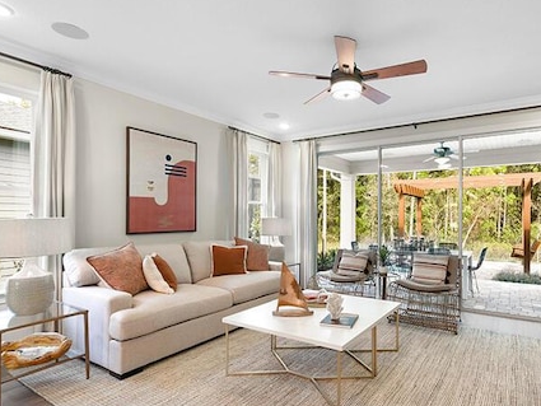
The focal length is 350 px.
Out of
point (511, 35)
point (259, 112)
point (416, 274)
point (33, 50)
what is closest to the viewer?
point (511, 35)

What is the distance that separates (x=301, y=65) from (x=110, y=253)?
2.48m

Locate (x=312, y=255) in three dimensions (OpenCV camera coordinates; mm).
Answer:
(729, 877, 5771)

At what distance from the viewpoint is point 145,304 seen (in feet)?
9.84

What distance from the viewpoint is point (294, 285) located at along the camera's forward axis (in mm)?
2833

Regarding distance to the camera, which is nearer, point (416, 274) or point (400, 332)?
point (400, 332)

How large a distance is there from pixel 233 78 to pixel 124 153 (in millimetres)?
1465

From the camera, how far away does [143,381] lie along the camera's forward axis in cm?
270

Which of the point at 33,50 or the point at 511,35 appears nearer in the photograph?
the point at 511,35

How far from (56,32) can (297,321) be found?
2.92 metres

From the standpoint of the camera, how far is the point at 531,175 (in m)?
4.29

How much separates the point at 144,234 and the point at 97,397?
2074mm

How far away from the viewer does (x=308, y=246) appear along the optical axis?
578cm

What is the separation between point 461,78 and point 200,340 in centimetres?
364

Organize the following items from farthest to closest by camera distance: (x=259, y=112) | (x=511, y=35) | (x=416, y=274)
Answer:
1. (x=259, y=112)
2. (x=416, y=274)
3. (x=511, y=35)

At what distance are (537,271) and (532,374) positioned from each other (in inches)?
117

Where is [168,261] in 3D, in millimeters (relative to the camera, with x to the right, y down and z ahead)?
(-1076, 650, 4005)

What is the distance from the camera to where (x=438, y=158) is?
4.80 m

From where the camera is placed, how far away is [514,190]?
447 cm

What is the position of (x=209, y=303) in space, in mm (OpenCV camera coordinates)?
(-554, 961, 3402)

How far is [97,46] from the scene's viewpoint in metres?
3.30

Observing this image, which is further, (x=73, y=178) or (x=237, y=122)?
(x=237, y=122)

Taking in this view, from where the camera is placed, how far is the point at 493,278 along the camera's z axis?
15.8 ft
